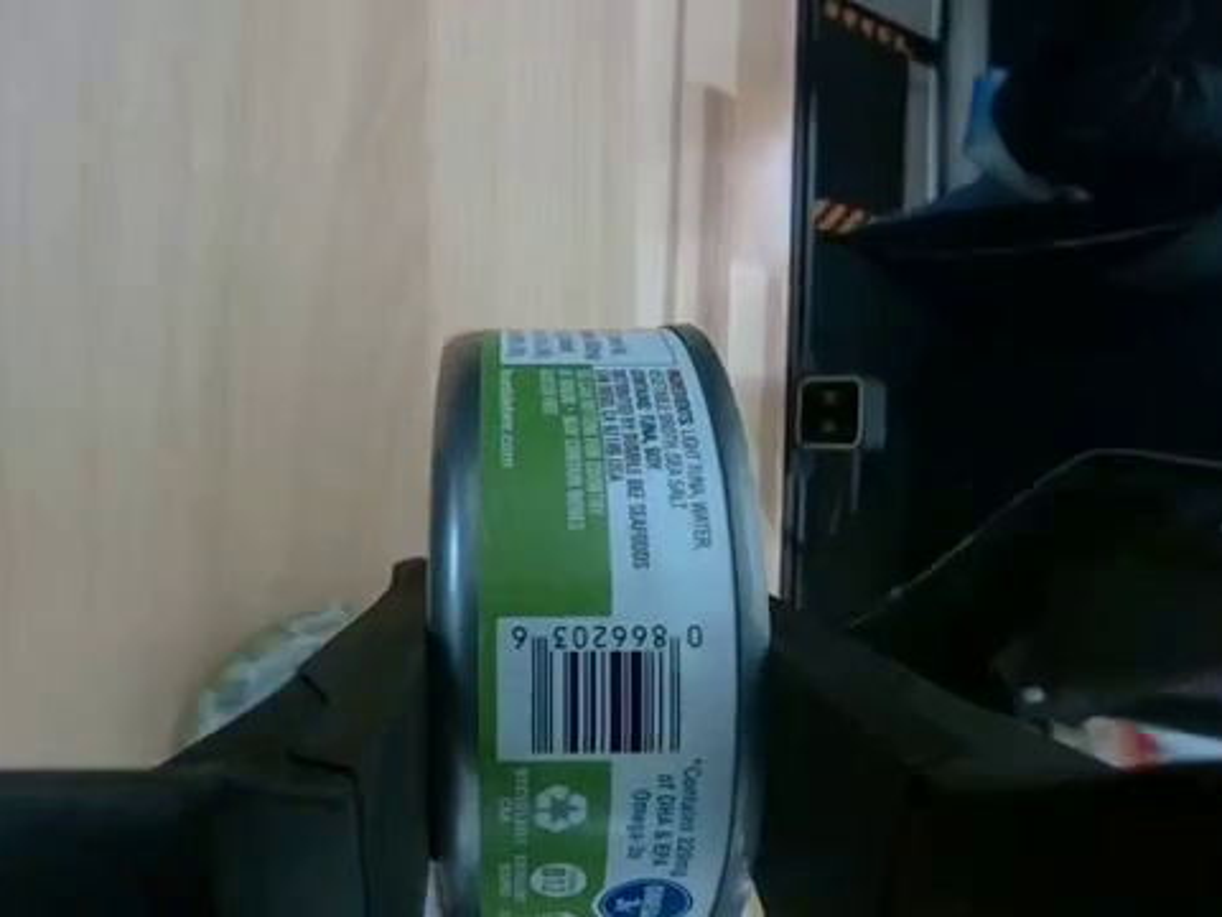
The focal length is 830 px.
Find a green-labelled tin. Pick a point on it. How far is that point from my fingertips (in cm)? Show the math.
Where the fingertips would meet: pixel (568, 611), depth ≈ 11.0 cm
Green-labelled tin: pixel (599, 625), depth ≈ 8.2 cm
Ahead = object depth − fingertip depth = 8.2 − 11.0 = -2.8 cm
Right of the fingertips ≈ 0.1 cm
Down from the fingertips ≈ -0.3 cm
Total distance = √(ahead² + right² + down²) = √((-2.8)² + 0.1² + (-0.3)²) = 2.8 cm
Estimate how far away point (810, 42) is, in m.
0.546
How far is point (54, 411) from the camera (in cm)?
18.4
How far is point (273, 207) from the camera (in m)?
0.208
